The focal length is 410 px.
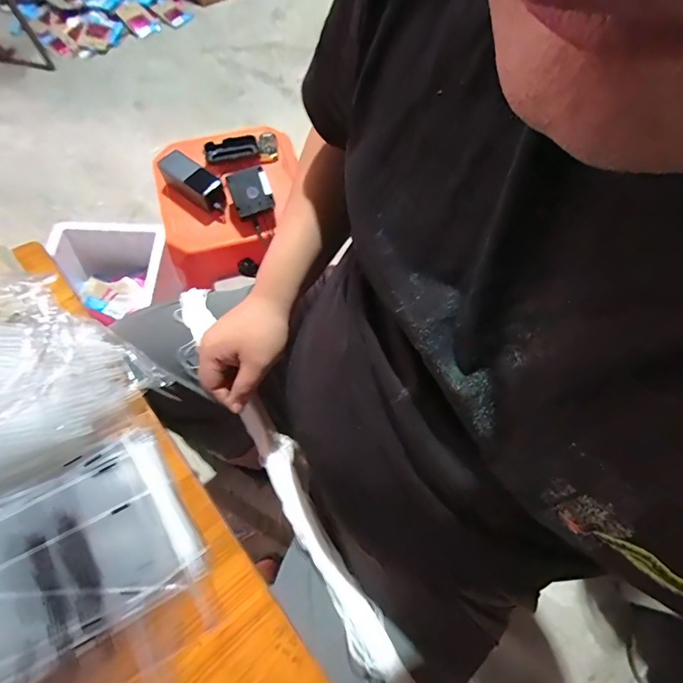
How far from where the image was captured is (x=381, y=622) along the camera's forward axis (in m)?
0.410

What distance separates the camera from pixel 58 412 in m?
0.335

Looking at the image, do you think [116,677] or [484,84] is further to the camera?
[116,677]

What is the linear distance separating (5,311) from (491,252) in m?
0.396

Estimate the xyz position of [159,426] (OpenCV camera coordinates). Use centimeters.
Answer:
(-17.2, 7.9, 38.2)

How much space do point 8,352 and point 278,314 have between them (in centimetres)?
24.8

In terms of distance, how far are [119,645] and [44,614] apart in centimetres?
6.2

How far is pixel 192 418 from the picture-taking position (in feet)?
2.124

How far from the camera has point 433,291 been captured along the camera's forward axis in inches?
10.35

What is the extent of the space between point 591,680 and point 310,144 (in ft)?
4.089

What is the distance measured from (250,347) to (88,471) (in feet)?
0.599

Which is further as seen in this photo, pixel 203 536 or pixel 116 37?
pixel 116 37

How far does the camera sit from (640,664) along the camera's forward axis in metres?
0.939

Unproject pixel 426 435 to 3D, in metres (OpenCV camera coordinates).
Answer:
(0.062, 0.068, 0.299)

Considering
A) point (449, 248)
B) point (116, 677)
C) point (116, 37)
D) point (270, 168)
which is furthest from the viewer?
point (116, 37)

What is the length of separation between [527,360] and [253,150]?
2.559 feet

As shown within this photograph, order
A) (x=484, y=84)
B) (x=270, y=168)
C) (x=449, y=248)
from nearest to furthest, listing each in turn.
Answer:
(x=484, y=84) → (x=449, y=248) → (x=270, y=168)

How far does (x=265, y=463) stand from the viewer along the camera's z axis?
20.34 inches

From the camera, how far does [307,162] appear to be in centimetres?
48.0

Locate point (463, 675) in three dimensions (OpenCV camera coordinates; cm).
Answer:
(12.8, 35.0, 42.8)

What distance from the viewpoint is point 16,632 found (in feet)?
0.986

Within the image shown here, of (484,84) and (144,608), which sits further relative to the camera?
(144,608)

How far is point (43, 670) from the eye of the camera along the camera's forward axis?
0.966 feet
